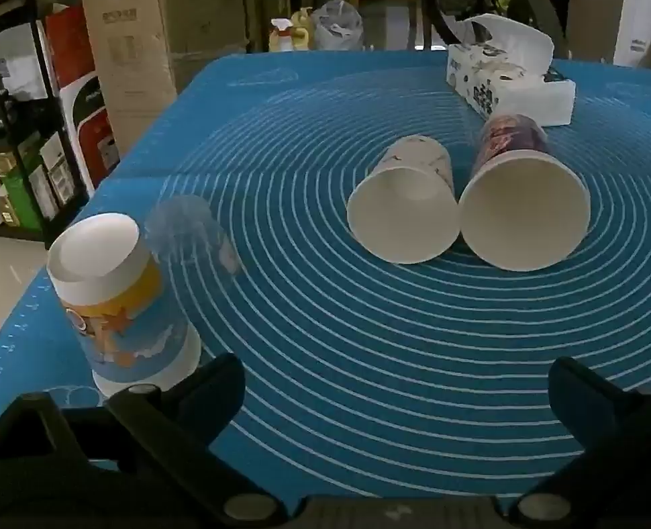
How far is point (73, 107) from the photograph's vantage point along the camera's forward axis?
1.095m

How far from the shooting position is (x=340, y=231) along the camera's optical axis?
0.350 metres

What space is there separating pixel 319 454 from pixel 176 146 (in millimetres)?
352

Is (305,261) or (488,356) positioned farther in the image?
(305,261)

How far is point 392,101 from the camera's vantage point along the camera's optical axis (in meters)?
0.514

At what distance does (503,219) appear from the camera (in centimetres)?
28.7

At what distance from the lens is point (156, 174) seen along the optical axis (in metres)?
0.435

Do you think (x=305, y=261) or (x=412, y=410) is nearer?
(x=412, y=410)

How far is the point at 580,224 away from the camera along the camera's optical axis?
0.903 feet

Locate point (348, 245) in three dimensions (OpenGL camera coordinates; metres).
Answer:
(0.016, 0.013, -0.339)

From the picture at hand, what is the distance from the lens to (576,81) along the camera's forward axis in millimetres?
548

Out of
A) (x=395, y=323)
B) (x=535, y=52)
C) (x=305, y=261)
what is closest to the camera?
(x=395, y=323)

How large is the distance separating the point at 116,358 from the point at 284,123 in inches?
12.82

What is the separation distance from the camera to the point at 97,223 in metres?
0.234

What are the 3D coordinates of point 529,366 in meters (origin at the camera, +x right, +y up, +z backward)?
(0.107, -0.056, -0.249)

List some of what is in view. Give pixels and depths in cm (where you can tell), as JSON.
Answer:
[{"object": "orange-and-blue cup", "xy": [123, 305], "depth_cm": 21.8}, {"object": "purple-printed cup", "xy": [522, 197], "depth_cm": 27.6}, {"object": "blue mat", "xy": [398, 340], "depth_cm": 27.3}, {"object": "tissue pack", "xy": [509, 77], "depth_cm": 42.3}, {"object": "white cup", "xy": [405, 197], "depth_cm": 29.6}, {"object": "clear cup", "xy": [183, 232]}]

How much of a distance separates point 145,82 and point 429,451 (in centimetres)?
109.6

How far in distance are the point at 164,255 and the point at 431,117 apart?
0.307 meters
